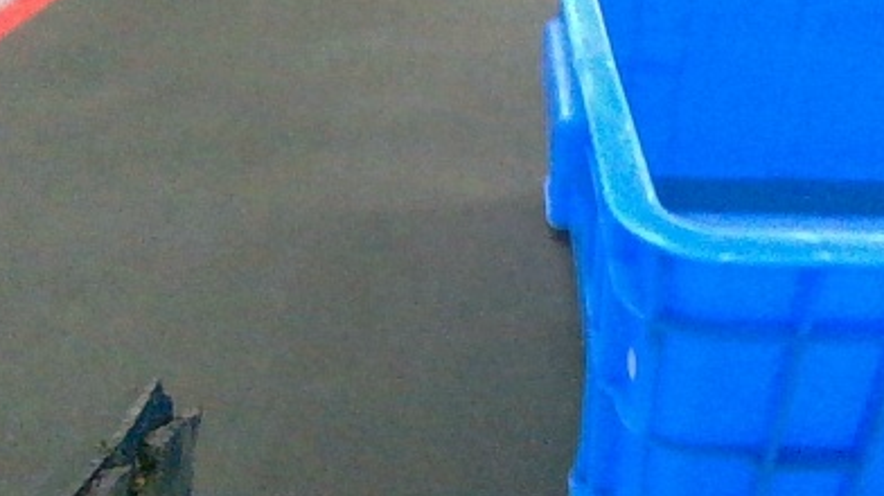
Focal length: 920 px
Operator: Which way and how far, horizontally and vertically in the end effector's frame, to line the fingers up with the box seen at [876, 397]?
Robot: Shift 101 millimetres right and 104 millimetres down.
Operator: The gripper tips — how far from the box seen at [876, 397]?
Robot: That's about 187 millimetres.
